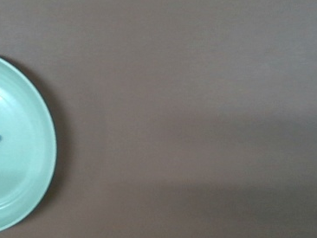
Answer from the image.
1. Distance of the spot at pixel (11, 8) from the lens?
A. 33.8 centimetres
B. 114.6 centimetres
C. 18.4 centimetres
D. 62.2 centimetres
A
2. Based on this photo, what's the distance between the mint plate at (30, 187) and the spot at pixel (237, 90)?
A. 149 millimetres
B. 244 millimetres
B
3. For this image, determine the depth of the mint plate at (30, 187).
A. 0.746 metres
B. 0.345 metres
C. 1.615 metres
B
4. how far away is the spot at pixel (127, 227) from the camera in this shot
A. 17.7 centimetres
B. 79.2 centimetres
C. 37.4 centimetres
C
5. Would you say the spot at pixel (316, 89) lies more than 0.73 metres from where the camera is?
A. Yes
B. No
B
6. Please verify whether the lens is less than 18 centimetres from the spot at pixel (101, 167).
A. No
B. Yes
A
